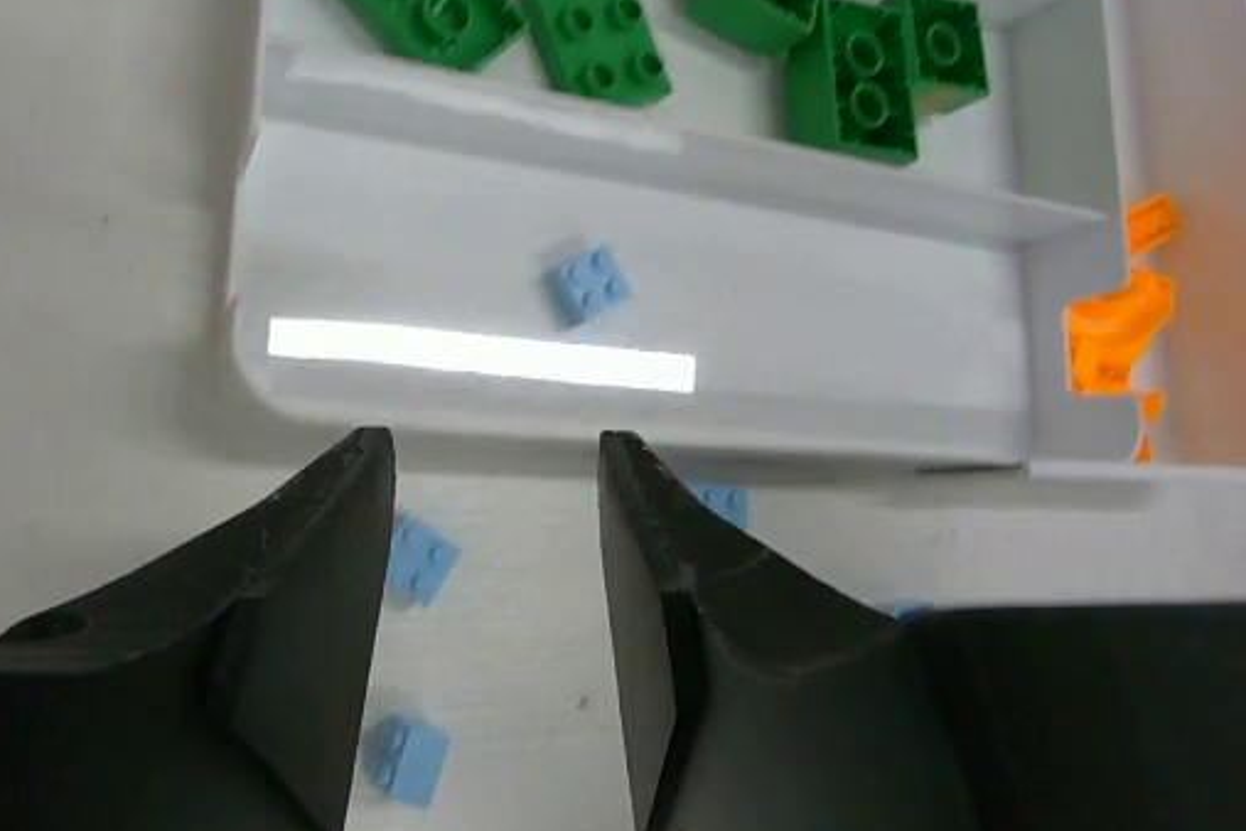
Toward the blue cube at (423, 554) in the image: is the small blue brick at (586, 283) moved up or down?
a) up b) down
b
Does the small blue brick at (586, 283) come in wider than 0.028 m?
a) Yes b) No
b
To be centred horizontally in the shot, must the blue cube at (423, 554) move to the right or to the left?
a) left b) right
b
